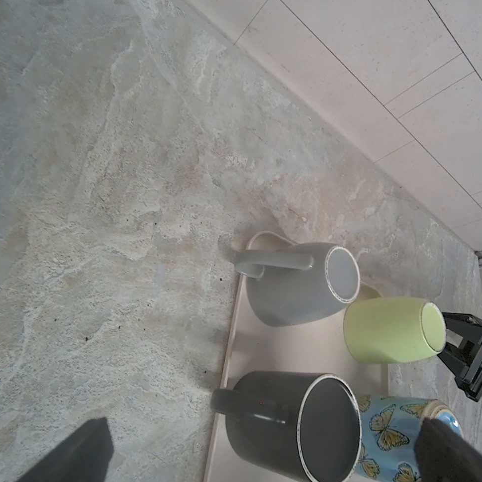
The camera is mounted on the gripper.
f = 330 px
Would the blue mug at (391, 416) be too far for the gripper if its fingertips can move just 200 mm?
A. No
B. Yes
=> B
Hey, the place where the blue mug at (391, 416) is: how would the light green mug at (394, 329) have to move to get there, in the camera's left/right, up/down and forward/back?
A. right: 21 mm, down: 76 mm, back: 46 mm
B. right: 21 mm, up: 76 mm, back: 46 mm
C. left: 21 mm, down: 76 mm, back: 46 mm
D. left: 21 mm, up: 76 mm, back: 46 mm
=> C
